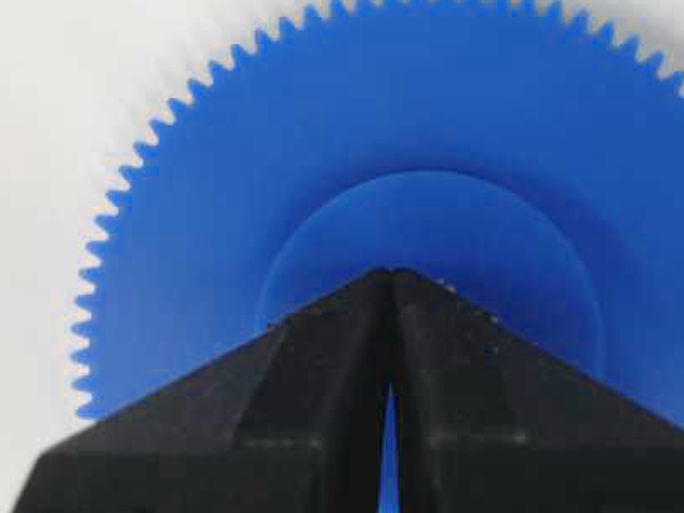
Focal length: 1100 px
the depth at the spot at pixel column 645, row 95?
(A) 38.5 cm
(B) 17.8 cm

B

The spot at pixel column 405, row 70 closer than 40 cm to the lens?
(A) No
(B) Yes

B

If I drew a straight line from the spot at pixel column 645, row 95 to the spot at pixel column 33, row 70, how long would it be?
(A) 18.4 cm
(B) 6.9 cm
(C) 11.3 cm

C

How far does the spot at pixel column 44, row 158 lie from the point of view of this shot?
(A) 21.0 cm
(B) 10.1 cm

A

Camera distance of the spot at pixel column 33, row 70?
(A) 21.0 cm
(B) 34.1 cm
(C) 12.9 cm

A

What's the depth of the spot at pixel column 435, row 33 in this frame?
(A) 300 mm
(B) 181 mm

B

